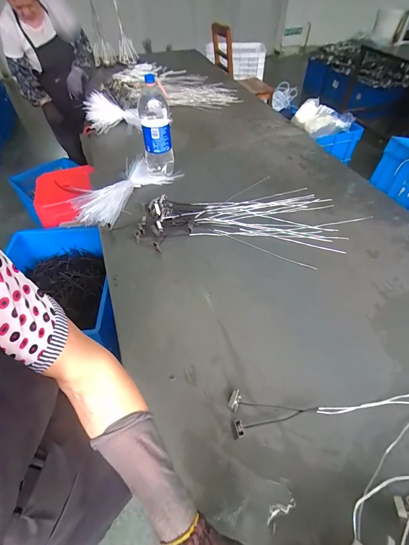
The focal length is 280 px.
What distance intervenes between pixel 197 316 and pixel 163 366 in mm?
146

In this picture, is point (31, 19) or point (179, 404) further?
point (31, 19)

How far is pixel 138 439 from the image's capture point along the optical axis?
13.63 inches

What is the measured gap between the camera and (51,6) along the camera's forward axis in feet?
5.187

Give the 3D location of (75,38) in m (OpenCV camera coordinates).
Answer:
(-0.790, -1.434, 1.690)

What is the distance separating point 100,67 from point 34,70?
2.502ft

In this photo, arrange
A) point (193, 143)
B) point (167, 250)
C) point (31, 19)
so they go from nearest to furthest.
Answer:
point (167, 250) < point (193, 143) < point (31, 19)

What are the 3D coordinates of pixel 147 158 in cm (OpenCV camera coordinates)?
(-21.5, -43.0, 104.0)

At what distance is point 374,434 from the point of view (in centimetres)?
49.9

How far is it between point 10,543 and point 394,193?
135.7cm

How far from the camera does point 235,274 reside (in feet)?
2.492

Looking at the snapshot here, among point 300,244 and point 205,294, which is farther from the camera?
point 300,244

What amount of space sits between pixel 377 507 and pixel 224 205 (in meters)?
0.805

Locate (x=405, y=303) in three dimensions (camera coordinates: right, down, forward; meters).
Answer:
(0.493, 0.076, 0.676)

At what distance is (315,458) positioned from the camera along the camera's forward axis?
1.596ft

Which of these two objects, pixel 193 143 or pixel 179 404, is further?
pixel 193 143

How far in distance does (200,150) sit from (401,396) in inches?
44.88

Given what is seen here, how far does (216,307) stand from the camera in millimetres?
701

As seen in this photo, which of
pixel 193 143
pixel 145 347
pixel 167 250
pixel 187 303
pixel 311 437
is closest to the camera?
pixel 311 437

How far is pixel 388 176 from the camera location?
1088mm

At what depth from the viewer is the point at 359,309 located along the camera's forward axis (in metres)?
0.691

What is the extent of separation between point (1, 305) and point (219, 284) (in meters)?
0.547

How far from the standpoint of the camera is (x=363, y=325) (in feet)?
2.178
